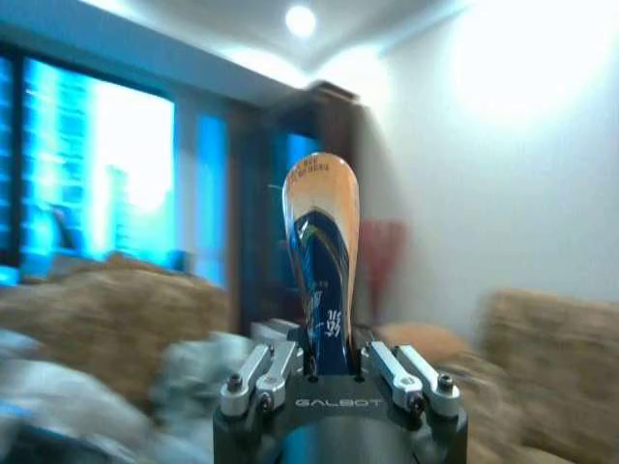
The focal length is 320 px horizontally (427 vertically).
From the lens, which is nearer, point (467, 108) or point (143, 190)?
point (467, 108)

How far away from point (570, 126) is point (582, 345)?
84.4 cm

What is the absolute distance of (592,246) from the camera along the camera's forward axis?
152.7 centimetres

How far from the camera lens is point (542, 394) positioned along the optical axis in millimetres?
1387

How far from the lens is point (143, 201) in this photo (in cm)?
316.5

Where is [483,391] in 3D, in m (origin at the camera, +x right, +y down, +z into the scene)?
(0.766, 0.516, 1.394)

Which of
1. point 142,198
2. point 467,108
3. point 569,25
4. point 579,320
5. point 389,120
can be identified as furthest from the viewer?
point 142,198

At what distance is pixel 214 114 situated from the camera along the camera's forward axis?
3640mm

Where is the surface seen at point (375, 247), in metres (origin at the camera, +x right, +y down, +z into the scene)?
(0.486, 0.061, 2.388)

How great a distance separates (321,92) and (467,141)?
43.28 inches

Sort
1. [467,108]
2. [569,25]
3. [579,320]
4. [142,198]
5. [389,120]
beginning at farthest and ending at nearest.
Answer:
1. [142,198]
2. [389,120]
3. [467,108]
4. [569,25]
5. [579,320]

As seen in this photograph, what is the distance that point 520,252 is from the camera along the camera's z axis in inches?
69.39

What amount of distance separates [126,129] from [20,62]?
81.1cm

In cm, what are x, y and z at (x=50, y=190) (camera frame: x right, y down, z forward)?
(-224.7, -29.9, 269.5)

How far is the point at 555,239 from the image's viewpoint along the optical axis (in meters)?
1.639

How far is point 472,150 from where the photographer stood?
1.983 meters

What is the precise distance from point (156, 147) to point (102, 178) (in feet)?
1.829

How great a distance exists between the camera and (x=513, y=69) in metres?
1.812

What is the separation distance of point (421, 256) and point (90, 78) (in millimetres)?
3171

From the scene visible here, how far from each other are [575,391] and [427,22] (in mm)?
1893

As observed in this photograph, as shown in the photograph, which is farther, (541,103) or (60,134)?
(60,134)

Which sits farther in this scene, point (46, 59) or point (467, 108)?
point (46, 59)

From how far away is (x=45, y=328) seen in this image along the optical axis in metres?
1.092
